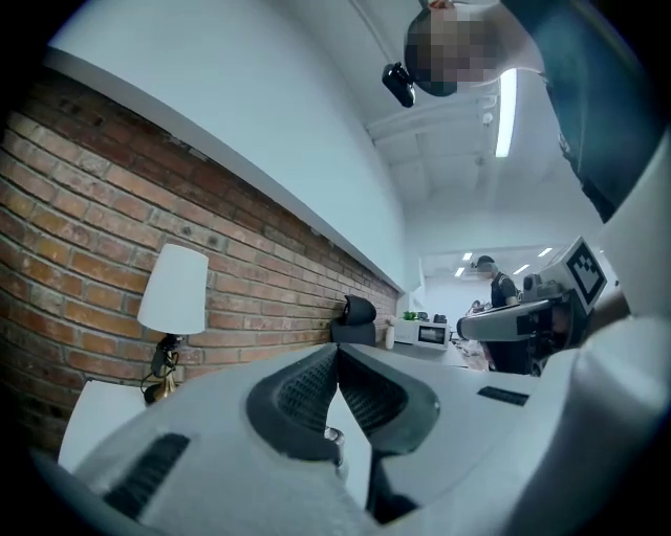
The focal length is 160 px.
<question>how far past pixel x=232, y=340 is pixel x=372, y=177, depth-wise
Report lengths in cm.</question>
<answer>The depth gap between pixel x=232, y=340 and the farther pixel x=372, y=177 is 89.6 cm.</answer>
<question>Pixel x=213, y=248 nearer to the lens than pixel x=322, y=239?</question>
<answer>Yep.</answer>
<question>Taking 60 cm as the threshold, is pixel x=342, y=280 beyond it from the camera?</question>
<answer>Yep.</answer>
